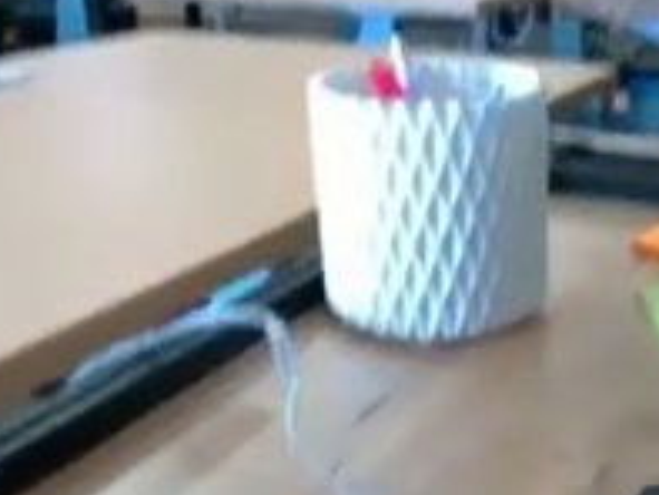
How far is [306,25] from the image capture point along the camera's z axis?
2311mm

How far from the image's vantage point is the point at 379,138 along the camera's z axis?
518mm

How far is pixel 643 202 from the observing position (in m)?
0.75

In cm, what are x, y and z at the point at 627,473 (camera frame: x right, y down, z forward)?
(11.7, 9.0, 41.4)

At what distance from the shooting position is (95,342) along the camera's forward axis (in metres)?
0.64

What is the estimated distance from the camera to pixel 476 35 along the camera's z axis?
6.979ft

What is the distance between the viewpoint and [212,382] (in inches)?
20.71

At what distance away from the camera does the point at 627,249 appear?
2.166 ft

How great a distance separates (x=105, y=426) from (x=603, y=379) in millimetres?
219

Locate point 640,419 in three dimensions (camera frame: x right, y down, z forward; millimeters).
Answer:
(135, 75, 456)

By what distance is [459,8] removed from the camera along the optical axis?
211.1 cm

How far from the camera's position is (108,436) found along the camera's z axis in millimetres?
485

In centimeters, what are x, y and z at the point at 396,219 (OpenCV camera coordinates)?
(3.4, -1.3, 52.9)
